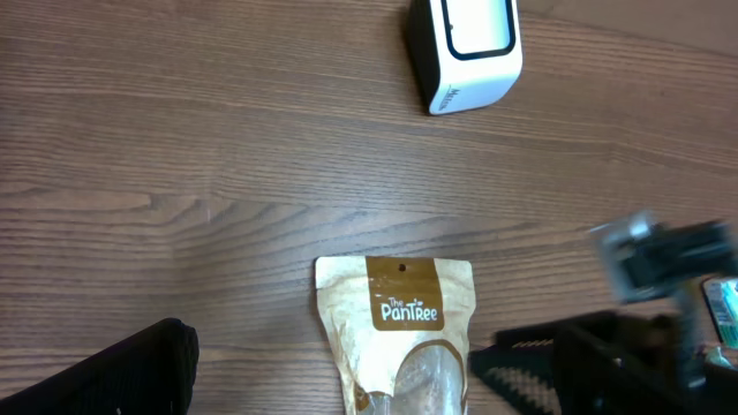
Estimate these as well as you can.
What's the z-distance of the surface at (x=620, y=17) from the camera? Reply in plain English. The surface at (x=620, y=17) appears at a camera distance of 19.2 inches.
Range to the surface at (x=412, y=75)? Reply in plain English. The camera's distance to the surface at (x=412, y=75) comes out to 15.5 inches.
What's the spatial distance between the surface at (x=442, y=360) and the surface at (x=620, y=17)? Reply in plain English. The vector from the surface at (x=442, y=360) to the surface at (x=620, y=17) has a length of 19.5 inches.
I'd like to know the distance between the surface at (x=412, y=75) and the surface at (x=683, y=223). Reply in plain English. Measured in 3D, the distance from the surface at (x=412, y=75) to the surface at (x=683, y=223) is 14.7 inches.
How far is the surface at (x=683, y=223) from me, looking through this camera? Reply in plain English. In this image, the depth of the surface at (x=683, y=223) is roughly 17.7 inches.
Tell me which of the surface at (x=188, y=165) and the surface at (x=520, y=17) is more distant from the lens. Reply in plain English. Comparing the surface at (x=520, y=17) and the surface at (x=188, y=165), the more distant object is the surface at (x=520, y=17).
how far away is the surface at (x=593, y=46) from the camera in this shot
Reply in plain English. The surface at (x=593, y=46) appears at a camera distance of 18.4 inches.
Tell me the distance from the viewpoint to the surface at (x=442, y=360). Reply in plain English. The camera sees the surface at (x=442, y=360) at a depth of 12.8 inches.
